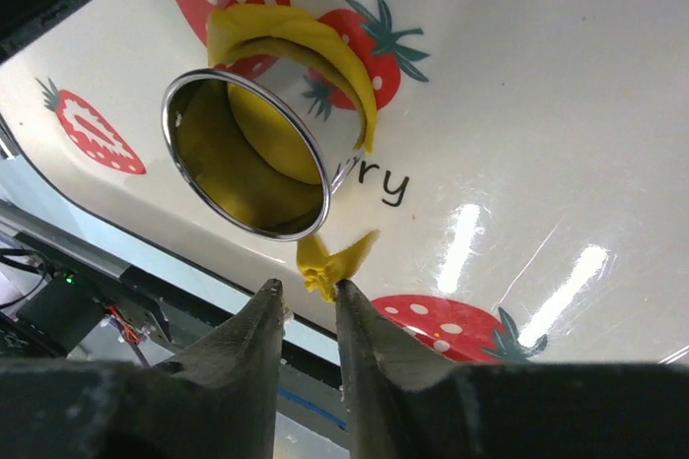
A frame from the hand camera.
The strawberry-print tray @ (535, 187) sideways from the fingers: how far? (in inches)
right by 2.6
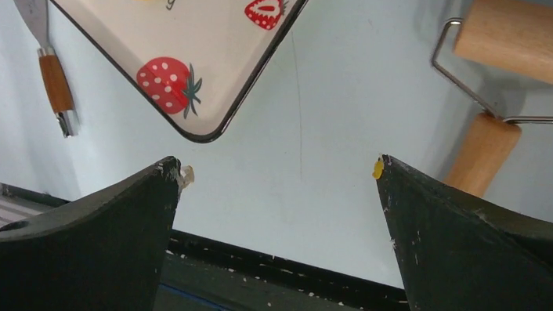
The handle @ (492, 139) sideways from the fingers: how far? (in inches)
right by 5.6
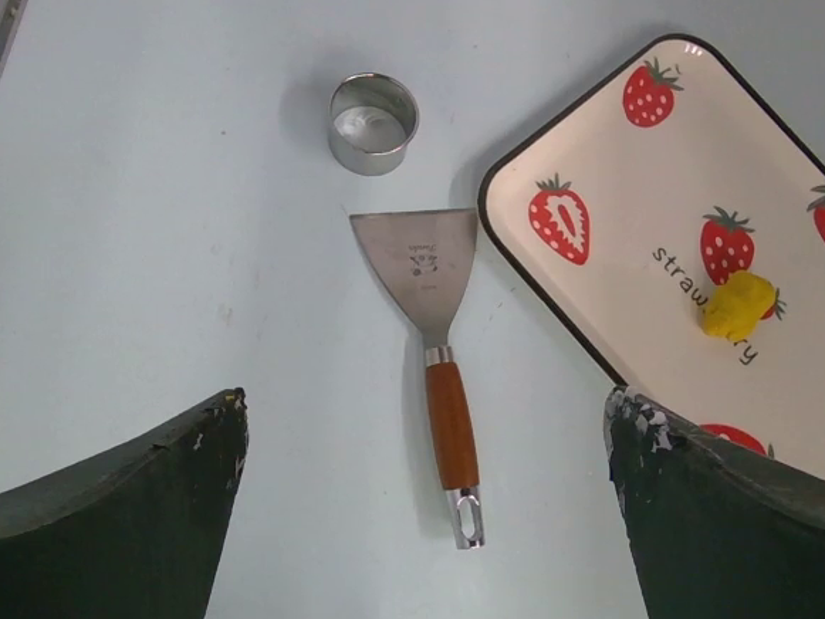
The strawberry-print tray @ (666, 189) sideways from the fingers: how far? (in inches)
right by 7.2
